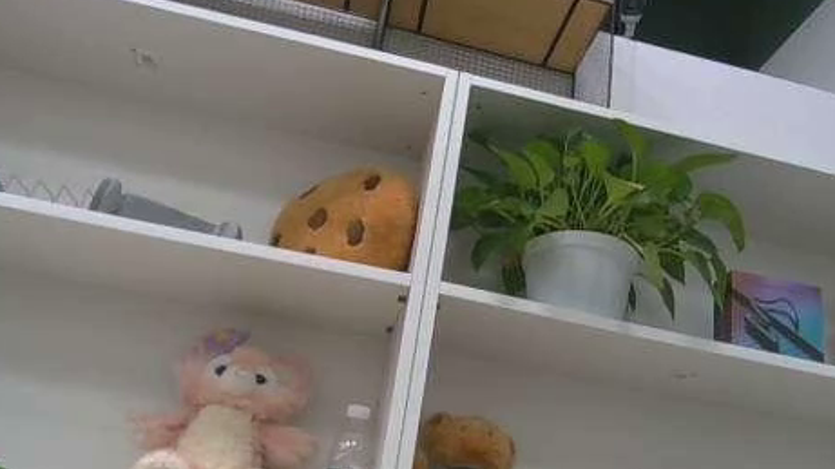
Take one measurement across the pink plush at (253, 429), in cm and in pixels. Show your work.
Physical size ≈ 18.9 cm
Endpoints: (177, 413), (313, 442)
Apparent size = √((313 − 177)² + (442 − 413)²) = 139 px
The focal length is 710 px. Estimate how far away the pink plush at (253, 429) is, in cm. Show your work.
Depth = focal length × physical size ÷ apparent size = 710 × 18.9 ÷ 139 = 96.5 cm
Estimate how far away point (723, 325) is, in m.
1.110
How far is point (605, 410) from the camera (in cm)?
119.1
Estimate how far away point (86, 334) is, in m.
1.067
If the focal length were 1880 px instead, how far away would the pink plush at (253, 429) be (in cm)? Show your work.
Depth = focal length × physical size ÷ apparent size = 1880 × 18.9 ÷ 139 = 255.6 cm
